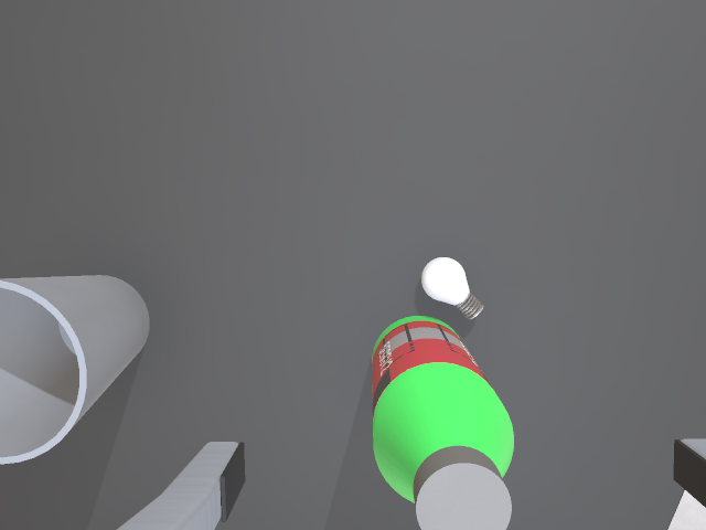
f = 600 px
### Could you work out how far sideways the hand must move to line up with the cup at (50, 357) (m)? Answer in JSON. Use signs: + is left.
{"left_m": 0.201}

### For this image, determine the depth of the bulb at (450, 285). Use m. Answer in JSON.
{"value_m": 0.324}

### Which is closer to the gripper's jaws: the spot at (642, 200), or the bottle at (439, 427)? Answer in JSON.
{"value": "bottle at (439, 427)"}

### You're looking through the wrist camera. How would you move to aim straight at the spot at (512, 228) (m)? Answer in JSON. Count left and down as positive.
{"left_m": -0.061, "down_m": -0.051}

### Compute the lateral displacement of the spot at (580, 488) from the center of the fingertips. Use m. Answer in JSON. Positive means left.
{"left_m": -0.107}

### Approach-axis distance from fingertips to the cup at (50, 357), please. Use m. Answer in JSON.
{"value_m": 0.188}

